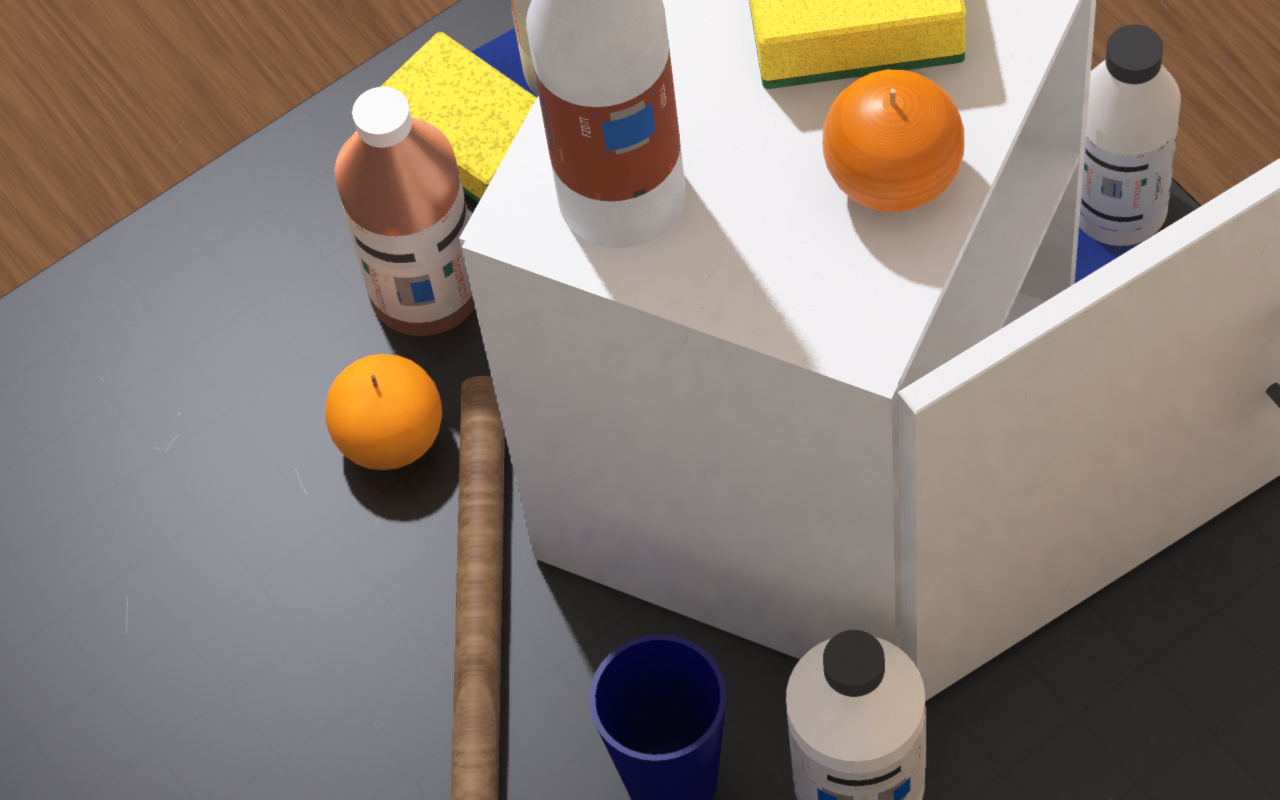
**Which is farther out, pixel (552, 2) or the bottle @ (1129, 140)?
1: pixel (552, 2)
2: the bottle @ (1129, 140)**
2

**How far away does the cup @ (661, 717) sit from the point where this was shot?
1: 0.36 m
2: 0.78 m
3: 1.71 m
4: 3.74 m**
3

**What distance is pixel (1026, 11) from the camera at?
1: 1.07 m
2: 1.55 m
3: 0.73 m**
2

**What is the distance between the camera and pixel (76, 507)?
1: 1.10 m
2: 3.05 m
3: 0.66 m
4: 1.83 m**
4

